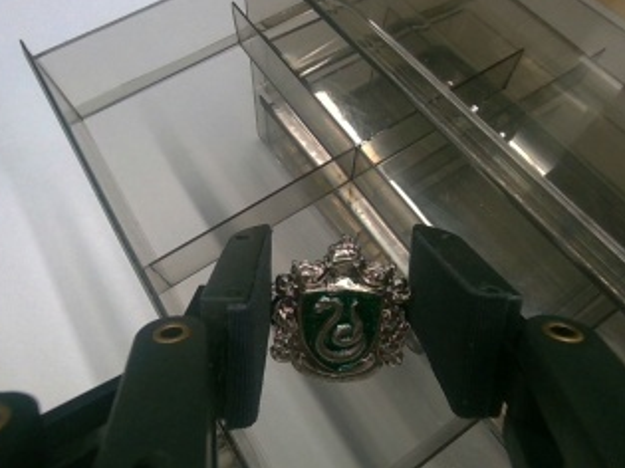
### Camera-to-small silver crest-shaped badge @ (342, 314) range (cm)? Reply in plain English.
It's 8.4 cm away.

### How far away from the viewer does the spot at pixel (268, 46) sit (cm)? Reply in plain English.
14.0 cm or so.

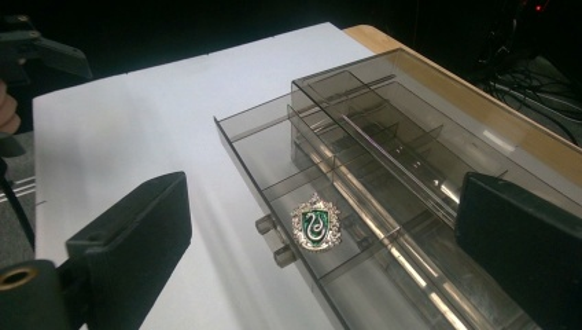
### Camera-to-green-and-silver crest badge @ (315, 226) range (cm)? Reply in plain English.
It's 19.7 cm away.

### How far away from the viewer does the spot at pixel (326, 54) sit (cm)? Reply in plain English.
51.0 cm or so.

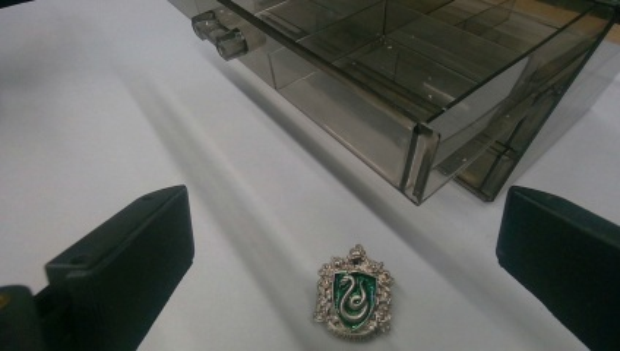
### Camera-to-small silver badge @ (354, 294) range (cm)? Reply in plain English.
It's 13.6 cm away.

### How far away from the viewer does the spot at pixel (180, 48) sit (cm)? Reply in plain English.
30.7 cm or so.

